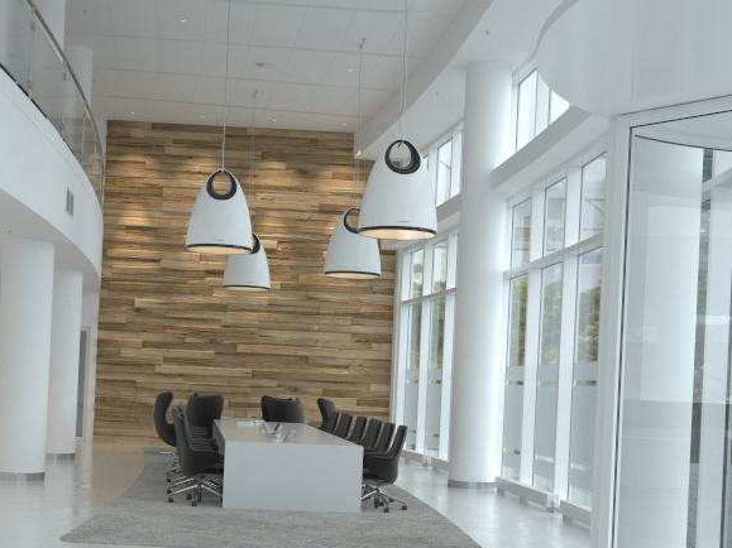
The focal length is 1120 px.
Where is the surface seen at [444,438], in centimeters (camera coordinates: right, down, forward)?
(140, 296, 2006)

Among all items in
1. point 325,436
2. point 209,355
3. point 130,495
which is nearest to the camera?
point 130,495

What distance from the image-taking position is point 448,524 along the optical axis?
11433 mm

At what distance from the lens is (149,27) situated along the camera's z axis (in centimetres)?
1722

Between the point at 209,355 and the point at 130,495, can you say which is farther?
the point at 209,355

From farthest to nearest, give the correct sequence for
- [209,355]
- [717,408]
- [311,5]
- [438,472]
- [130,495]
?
[209,355] > [438,472] > [311,5] > [130,495] > [717,408]

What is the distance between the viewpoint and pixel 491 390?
16.2 metres

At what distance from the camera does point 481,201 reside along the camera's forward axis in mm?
16404

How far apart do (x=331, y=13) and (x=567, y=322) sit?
576 cm

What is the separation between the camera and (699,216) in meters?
6.73

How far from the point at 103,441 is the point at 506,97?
1123 centimetres

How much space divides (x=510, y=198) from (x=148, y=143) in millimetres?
9374

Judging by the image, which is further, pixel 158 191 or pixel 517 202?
pixel 158 191

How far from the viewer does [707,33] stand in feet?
18.3

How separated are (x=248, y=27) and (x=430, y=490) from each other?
7.39m

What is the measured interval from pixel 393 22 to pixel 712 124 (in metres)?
10.5

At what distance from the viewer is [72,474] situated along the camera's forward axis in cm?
1511

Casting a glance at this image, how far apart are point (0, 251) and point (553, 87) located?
1122 cm

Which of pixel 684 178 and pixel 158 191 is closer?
pixel 684 178

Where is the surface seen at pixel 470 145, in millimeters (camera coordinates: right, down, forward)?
(1493, -1827, 16583)

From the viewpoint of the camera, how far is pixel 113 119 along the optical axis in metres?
23.2

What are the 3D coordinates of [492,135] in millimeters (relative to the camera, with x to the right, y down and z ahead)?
(1789, -1957, 16507)

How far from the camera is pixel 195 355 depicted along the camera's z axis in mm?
23044
